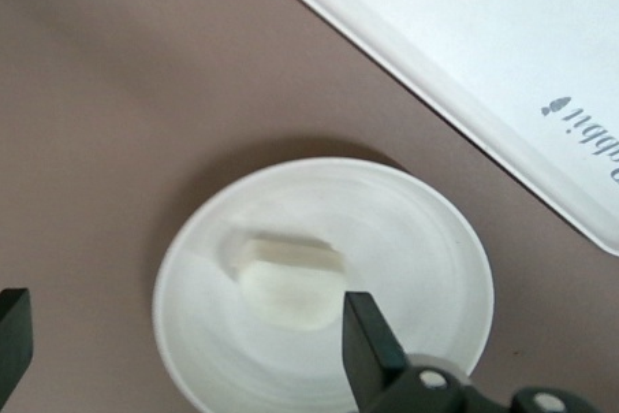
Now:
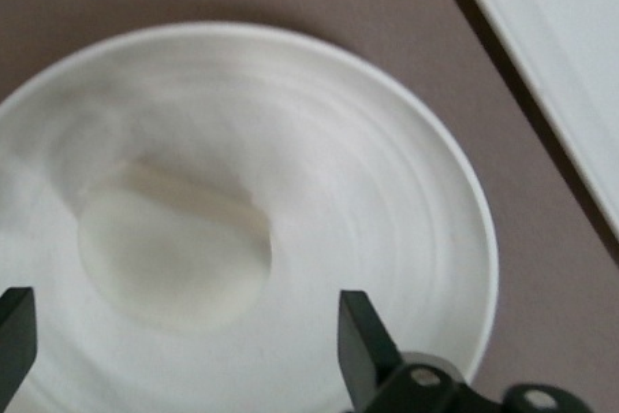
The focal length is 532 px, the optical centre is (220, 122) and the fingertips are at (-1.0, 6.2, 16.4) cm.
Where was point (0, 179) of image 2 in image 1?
[185, 266]
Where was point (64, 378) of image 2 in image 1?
[239, 371]
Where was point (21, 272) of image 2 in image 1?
[202, 314]
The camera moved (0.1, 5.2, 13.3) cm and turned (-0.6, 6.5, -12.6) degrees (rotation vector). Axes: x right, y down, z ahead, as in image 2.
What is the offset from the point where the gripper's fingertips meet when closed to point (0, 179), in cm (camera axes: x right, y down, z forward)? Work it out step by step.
In image 1: (185, 266)
Lens distortion: small
Without the rotation = (185, 266) rotated by (0.6, -6.5, 12.6) degrees = (94, 245)
Parallax in x = 94 - 0 = 94 px
Pixels from centre = 94 - 220 = -126 px
Depth = (focal length · move right - pixels from centre · move ahead) / parallax = (532 · 0.1 - (-126) · 13.3) / 94 = (53.2 - (-1675.8)) / 94 = 1729 / 94 = 18.4 cm
Right of the camera = (x - centre x) · depth / focal length = (0 - 220) · 18.4 / 532 = -7.6 cm
Down from the camera = (y - centre y) · depth / focal length = (179 - 122) · 18.4 / 532 = 2.0 cm
From the fingertips = (right, down, depth) - fingertips = (-7.6, 2.0, 18.4) - (-1.0, 6.2, 16.4) = (-6.6, -4.2, 2.0) cm
Between the fingers? no
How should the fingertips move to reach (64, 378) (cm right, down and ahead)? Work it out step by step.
In image 1: (239, 371)
Lens distortion: small
Without the rotation = (239, 371) rotated by (0.6, -6.5, 12.6) degrees = (125, 358)
Parallax in x = 125 - 64 = 61 px
Pixels from centre = 125 - 220 = -95 px
Depth = (focal length · move right - pixels from centre · move ahead) / parallax = (532 · 0.1 - (-95) · 13.3) / 61 = (53.2 - (-1263.5)) / 61 = 1316.7 / 61 = 21.6 cm
Right of the camera ≈ -6.3 cm
Down from the camera ≈ 10.5 cm
From the fingertips = (right, down, depth) - fingertips = (-6.3, 10.5, 21.6) - (-1.0, 6.2, 16.4) = (-5.3, 4.3, 5.2) cm
Between the fingers? no
